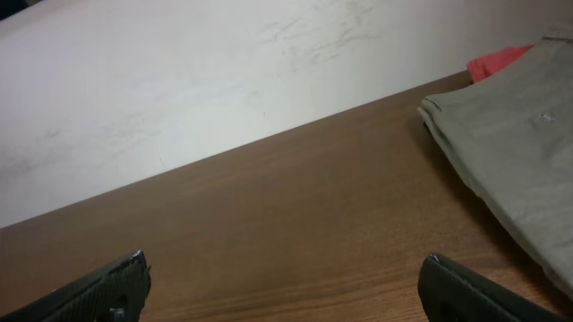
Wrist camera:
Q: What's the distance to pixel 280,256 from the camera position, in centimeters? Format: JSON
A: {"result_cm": 33.8}
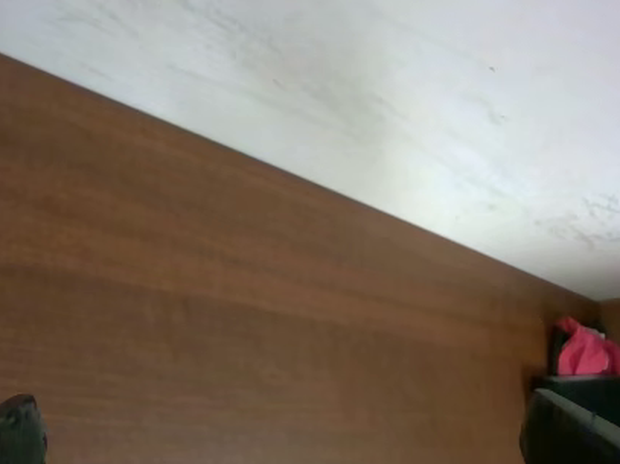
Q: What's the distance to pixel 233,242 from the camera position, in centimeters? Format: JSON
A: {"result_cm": 45.7}
